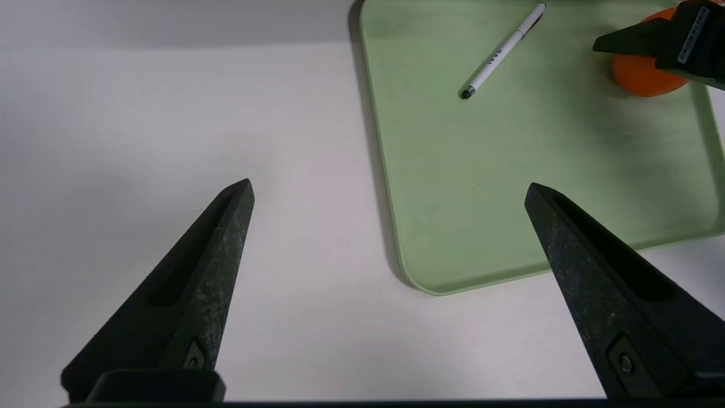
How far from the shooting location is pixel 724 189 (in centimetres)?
39.2

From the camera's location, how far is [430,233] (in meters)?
0.306

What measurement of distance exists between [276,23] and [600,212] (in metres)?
0.345

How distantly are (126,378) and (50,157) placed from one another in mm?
272

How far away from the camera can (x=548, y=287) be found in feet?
1.073

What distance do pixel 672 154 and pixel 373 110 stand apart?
1.082 feet

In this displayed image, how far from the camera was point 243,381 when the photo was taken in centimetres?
25.9

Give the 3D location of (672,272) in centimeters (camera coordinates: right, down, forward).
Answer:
(31.2, 6.7, 36.3)

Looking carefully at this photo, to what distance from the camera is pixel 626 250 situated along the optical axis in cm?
8.7

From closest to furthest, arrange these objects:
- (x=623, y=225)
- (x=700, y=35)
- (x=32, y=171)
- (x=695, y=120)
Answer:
1. (x=32, y=171)
2. (x=700, y=35)
3. (x=623, y=225)
4. (x=695, y=120)

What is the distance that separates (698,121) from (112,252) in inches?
22.84

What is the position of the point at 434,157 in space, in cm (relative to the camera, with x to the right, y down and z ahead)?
(6.3, -4.2, 31.7)

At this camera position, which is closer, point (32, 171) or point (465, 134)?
point (32, 171)

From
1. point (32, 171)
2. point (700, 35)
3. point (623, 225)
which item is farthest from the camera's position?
point (623, 225)

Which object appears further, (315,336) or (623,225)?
(623,225)

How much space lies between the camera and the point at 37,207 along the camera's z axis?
0.807ft

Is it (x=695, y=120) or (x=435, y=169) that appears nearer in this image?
(x=435, y=169)

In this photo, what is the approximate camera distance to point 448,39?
0.338 meters

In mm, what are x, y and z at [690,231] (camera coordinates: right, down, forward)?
(342, 26, 375)

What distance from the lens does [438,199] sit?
31.2 cm

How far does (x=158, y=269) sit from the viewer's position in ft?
0.269

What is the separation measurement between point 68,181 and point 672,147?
1.818 ft

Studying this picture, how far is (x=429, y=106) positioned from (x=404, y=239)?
0.397ft
